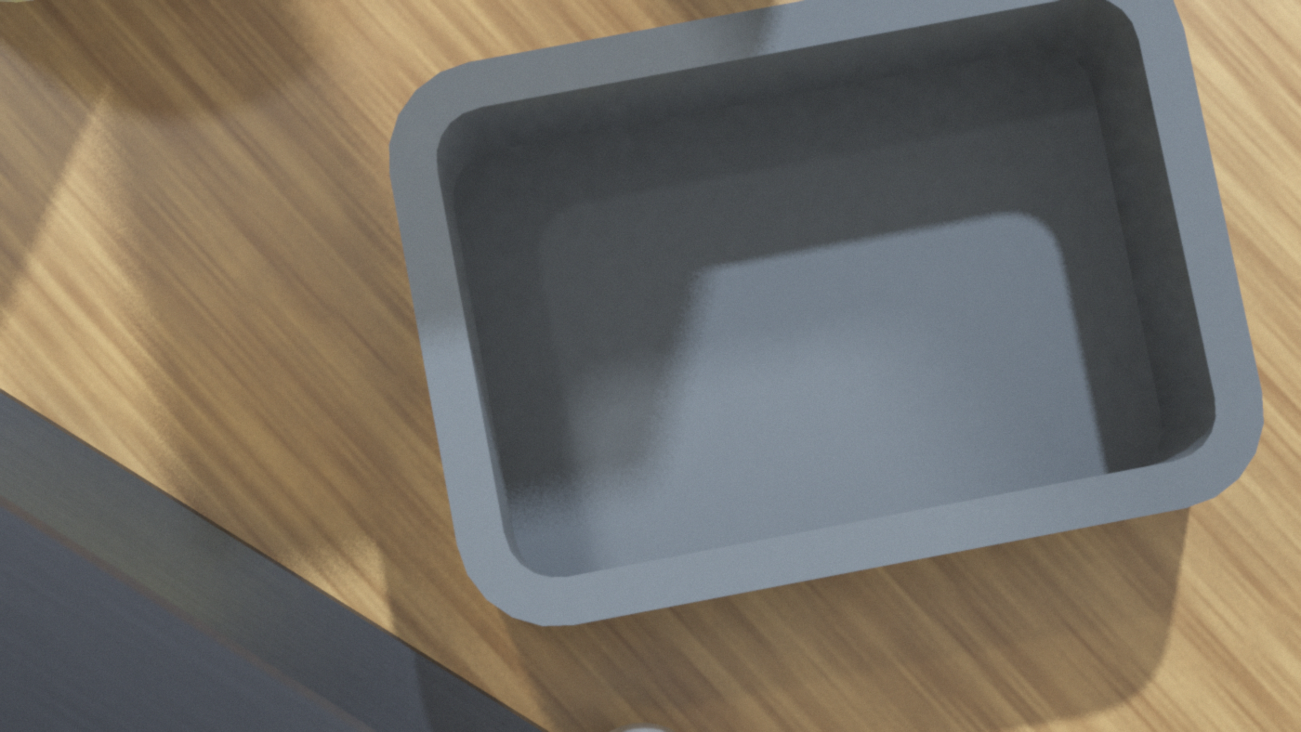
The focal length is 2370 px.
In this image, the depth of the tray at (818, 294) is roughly 383 mm.
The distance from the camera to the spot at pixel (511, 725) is 370 mm.
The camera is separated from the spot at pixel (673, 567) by 344 mm.
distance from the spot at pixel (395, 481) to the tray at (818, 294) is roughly 75 mm
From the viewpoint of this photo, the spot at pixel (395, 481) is 382 mm away.
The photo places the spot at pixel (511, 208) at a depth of 384 mm.
